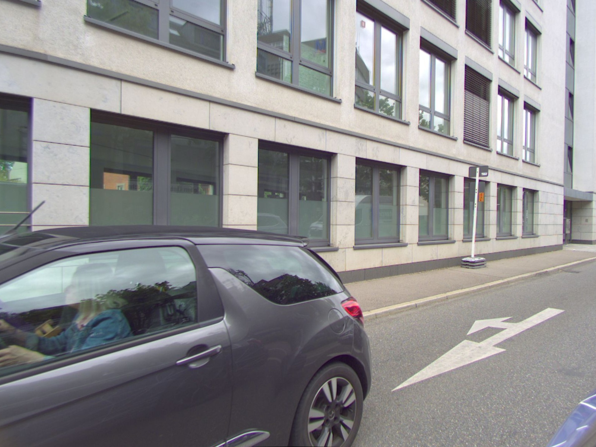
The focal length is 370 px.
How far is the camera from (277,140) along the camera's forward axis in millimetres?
6876

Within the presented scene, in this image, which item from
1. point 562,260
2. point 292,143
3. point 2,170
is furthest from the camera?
point 562,260

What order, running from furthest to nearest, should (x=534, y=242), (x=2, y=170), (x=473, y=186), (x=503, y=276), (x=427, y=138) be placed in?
(x=534, y=242), (x=473, y=186), (x=427, y=138), (x=503, y=276), (x=2, y=170)

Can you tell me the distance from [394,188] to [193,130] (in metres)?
5.98

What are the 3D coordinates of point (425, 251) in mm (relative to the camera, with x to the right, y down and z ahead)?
(3578, 758, 10393)

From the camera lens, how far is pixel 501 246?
45.7ft

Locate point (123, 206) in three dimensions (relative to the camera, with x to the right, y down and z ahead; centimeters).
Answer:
(-254, -24, 537)

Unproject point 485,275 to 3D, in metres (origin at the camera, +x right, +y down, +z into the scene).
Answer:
(4.94, 1.30, 9.80)

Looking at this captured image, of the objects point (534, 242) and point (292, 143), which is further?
point (534, 242)

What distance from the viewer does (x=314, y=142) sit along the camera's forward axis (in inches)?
296

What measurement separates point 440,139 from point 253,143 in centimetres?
669

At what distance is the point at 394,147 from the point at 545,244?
12.2m

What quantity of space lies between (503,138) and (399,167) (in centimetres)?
726

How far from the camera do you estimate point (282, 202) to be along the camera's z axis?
289 inches

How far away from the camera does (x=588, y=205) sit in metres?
24.2

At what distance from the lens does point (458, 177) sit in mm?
11604

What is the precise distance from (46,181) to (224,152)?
2.66m

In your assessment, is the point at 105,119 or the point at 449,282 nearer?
the point at 105,119

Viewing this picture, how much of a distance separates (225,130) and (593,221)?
27115 millimetres

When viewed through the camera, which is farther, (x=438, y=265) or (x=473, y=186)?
(x=473, y=186)

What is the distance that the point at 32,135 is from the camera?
451cm

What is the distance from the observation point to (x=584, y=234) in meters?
24.4

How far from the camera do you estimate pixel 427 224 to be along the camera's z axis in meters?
10.8
